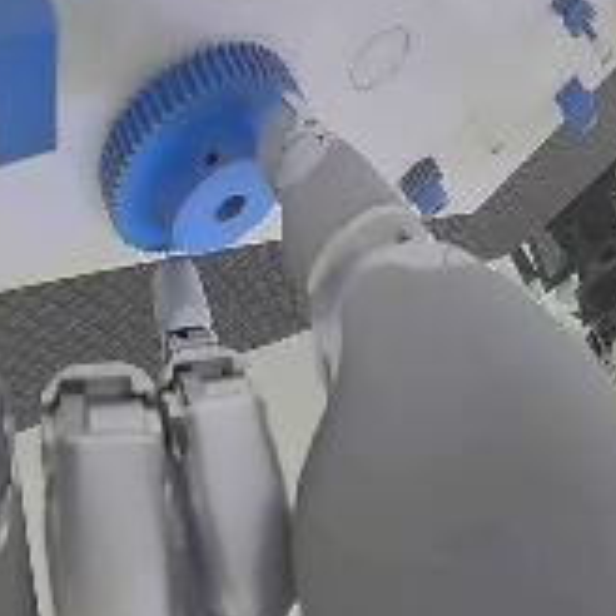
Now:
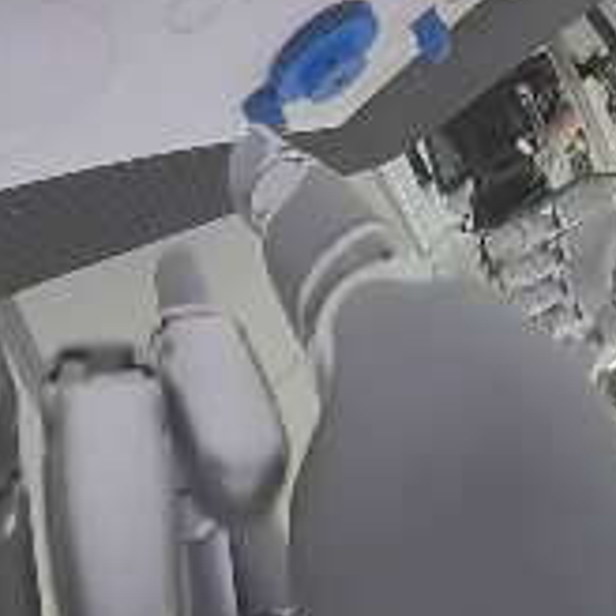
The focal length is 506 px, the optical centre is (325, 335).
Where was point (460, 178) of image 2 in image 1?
[564, 272]
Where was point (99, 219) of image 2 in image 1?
[248, 306]
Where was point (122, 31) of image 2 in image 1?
[308, 82]
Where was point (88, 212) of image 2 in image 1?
[238, 297]
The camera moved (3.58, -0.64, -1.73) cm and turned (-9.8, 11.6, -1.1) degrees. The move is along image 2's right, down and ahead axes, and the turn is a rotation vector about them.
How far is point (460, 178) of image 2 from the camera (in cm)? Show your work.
In image 1: (564, 272)
Lens distortion: too large to triangulate
Depth ≈ 206.0 cm
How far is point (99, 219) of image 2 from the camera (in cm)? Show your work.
In image 1: (248, 306)
Lens distortion: too large to triangulate
Depth ≈ 28.3 cm
